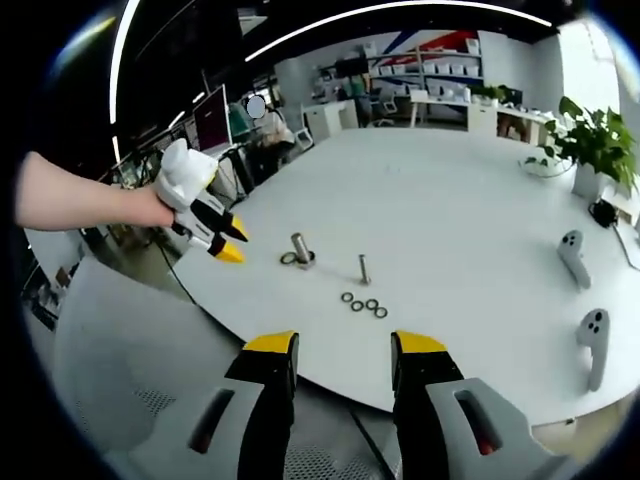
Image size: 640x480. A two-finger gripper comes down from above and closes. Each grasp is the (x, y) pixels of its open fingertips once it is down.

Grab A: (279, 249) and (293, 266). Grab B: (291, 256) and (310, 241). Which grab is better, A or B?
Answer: B

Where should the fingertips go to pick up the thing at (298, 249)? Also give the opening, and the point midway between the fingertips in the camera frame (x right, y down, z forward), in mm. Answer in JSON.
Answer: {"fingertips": [[289, 256], [313, 242]], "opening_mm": 49, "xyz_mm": [-58, 13, 363]}

